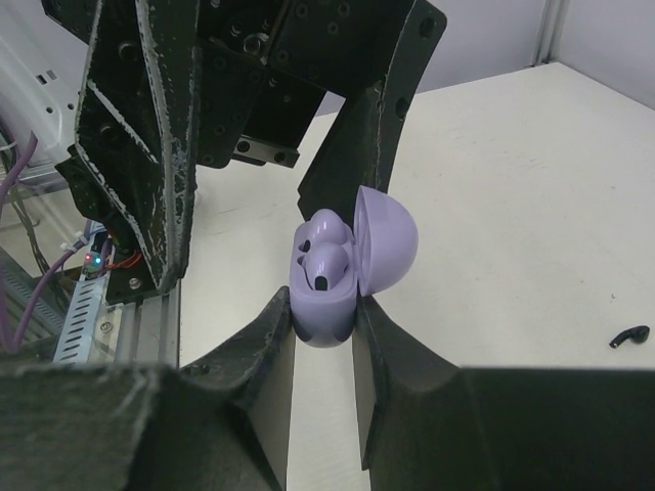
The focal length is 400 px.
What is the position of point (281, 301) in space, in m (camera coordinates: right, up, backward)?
(-0.015, -0.017, -0.125)

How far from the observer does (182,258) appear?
10.8 centimetres

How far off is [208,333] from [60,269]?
0.263 metres

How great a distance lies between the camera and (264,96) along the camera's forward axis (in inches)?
7.23

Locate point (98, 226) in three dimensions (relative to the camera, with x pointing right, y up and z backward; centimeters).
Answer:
(-31.4, 3.0, -53.9)

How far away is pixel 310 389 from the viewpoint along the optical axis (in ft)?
1.126

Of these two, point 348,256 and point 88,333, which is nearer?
point 348,256

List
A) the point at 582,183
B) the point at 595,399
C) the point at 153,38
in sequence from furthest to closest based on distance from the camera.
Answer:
1. the point at 582,183
2. the point at 153,38
3. the point at 595,399

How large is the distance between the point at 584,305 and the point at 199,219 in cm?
45.2

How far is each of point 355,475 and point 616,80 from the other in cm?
73.5

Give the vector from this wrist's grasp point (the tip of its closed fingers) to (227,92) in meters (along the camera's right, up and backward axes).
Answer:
(-0.040, 0.081, -0.011)

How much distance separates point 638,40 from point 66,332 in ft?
2.876

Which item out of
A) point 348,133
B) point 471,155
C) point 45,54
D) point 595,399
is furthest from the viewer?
point 471,155

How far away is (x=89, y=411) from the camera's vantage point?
3.2 centimetres

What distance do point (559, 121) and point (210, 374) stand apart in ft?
2.216

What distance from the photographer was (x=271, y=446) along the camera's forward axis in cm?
8.0

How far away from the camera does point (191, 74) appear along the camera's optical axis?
112mm

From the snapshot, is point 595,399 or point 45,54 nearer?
point 595,399

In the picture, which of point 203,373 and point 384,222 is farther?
point 384,222

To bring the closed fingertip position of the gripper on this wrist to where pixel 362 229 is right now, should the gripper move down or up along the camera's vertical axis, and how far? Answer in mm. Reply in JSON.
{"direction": "up", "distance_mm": 23}

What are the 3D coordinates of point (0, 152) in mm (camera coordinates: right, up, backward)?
(-521, 151, -625)

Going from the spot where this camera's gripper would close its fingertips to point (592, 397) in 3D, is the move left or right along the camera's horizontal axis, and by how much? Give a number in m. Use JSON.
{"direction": "right", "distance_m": 0.023}

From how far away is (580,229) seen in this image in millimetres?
434

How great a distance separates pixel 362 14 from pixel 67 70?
0.353 metres

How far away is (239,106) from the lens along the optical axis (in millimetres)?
166

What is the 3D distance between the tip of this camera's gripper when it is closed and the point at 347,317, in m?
0.034

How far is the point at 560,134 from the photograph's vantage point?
568 mm
